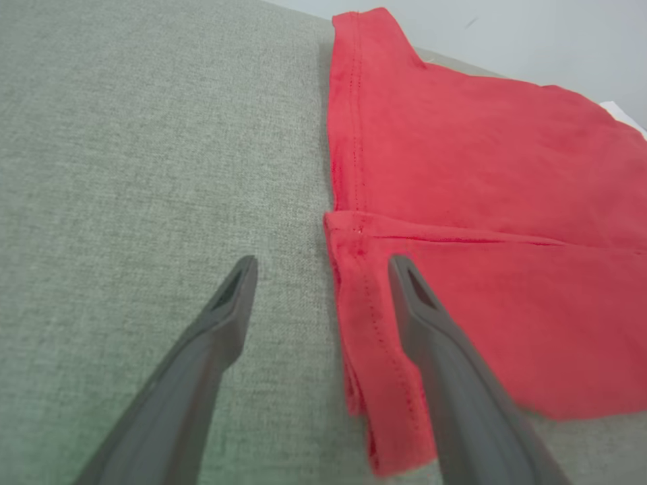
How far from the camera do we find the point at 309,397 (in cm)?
10.3

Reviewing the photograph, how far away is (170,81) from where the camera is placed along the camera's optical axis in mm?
165

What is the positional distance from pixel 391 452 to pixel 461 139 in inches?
7.07

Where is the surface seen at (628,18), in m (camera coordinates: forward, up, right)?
(0.445, 0.319, 0.432)

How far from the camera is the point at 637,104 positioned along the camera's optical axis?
546mm

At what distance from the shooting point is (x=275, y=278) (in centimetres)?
12.0

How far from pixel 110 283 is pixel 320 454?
87 millimetres

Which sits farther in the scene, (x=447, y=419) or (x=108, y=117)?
(x=108, y=117)

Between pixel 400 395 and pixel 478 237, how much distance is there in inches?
3.50

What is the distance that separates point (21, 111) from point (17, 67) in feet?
0.116

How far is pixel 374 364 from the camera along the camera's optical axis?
0.111 metres

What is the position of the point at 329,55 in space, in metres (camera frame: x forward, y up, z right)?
(0.227, 0.129, 0.004)

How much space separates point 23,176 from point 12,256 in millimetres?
34

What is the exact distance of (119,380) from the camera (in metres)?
0.092

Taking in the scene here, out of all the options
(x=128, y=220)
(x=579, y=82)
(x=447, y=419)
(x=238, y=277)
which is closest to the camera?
(x=447, y=419)

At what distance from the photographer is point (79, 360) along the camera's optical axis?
0.092 metres

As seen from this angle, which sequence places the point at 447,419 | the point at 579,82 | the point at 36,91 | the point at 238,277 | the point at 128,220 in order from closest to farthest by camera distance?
the point at 447,419, the point at 238,277, the point at 128,220, the point at 36,91, the point at 579,82

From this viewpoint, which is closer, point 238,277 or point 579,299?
point 238,277

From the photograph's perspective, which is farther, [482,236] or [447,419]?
[482,236]

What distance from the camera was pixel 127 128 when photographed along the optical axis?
14.0cm

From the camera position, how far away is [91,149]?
0.425 feet

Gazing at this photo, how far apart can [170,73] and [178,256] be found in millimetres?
111

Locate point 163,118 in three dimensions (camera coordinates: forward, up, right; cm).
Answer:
(14.9, 5.7, -7.4)
